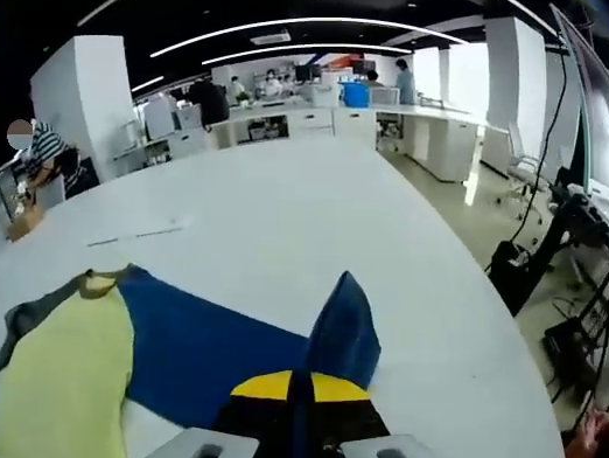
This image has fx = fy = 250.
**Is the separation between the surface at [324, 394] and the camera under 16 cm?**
Yes

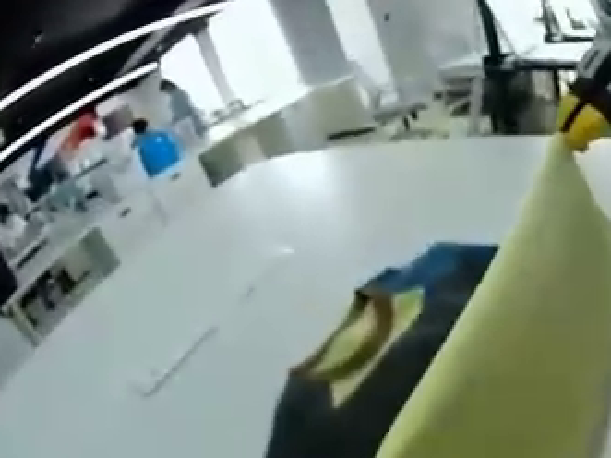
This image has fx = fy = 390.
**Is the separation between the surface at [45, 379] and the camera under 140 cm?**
Yes

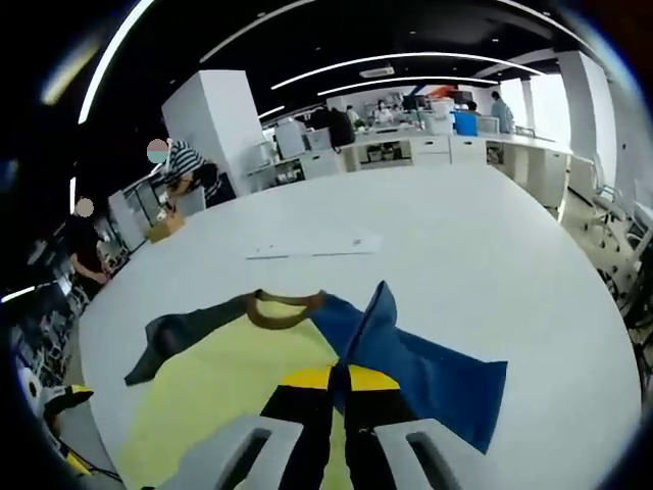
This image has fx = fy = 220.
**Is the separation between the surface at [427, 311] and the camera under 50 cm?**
Yes

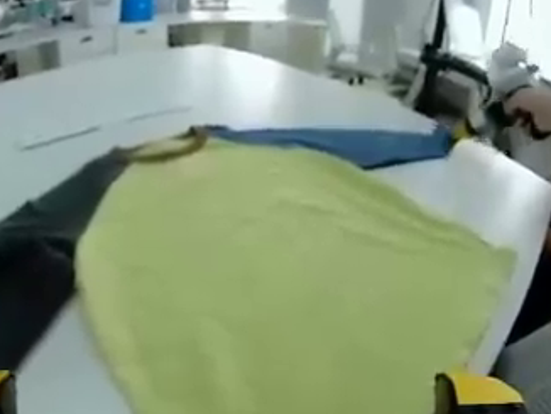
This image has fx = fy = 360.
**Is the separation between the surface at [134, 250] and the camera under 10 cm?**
No

